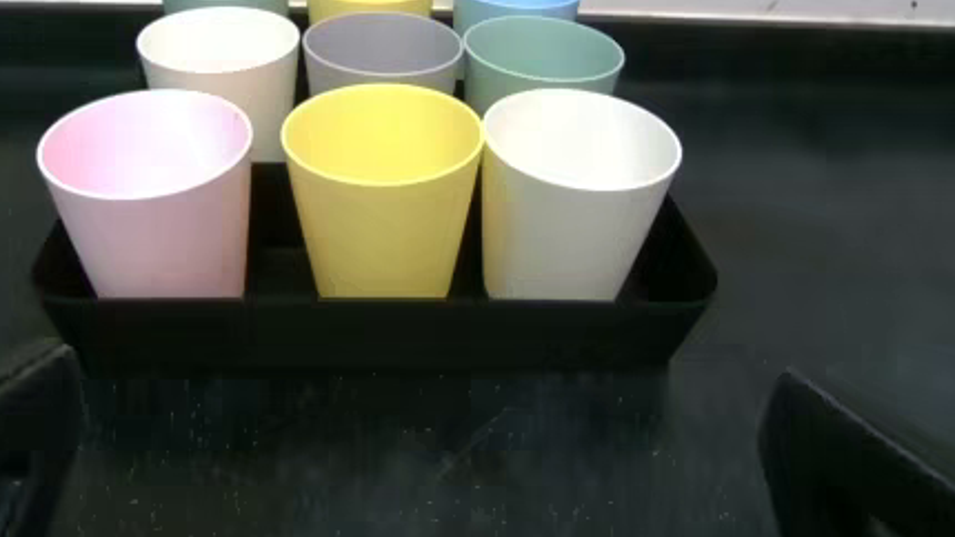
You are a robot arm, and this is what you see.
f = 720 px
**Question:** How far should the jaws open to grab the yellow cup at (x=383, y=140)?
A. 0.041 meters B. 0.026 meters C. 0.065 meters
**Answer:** C. 0.065 meters

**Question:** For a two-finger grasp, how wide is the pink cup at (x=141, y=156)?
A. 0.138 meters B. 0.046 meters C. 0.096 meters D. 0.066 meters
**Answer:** D. 0.066 meters

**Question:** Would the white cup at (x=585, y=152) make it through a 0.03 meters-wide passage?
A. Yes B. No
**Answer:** B. No

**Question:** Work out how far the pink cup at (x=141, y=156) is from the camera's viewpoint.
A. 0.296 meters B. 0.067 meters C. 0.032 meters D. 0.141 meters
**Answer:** A. 0.296 meters

